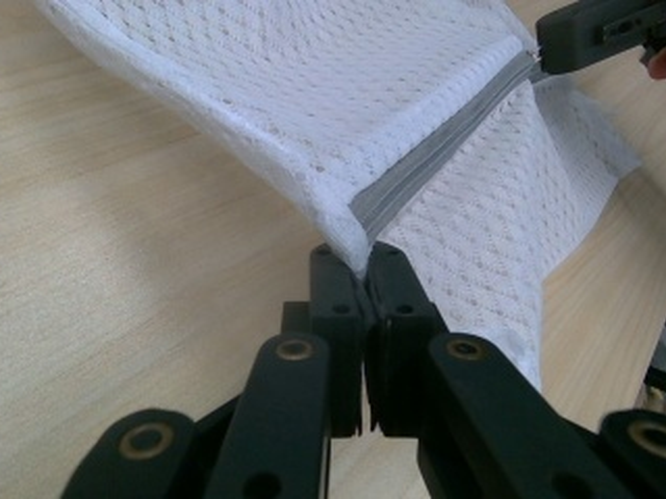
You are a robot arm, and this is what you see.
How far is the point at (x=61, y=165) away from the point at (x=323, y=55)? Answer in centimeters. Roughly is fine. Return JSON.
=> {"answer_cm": 11}
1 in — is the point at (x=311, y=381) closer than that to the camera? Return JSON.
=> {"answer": false}
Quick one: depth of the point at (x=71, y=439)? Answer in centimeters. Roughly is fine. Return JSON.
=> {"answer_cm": 10}
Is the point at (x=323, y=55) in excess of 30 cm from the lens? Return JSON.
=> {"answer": false}
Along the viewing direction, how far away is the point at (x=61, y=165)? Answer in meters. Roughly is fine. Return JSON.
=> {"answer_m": 0.12}
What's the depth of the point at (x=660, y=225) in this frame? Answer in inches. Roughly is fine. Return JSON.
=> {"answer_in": 13}
